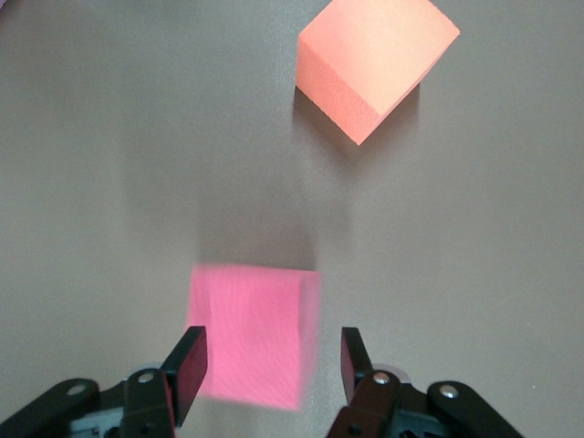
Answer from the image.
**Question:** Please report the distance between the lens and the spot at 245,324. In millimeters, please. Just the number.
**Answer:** 219

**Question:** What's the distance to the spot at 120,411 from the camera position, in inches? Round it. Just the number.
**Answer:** 4

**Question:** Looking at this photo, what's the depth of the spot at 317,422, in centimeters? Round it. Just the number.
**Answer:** 23

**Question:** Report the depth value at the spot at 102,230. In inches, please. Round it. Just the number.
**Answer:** 9

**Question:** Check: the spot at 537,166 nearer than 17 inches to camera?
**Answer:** yes

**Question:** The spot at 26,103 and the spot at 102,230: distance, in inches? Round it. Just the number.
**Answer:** 4

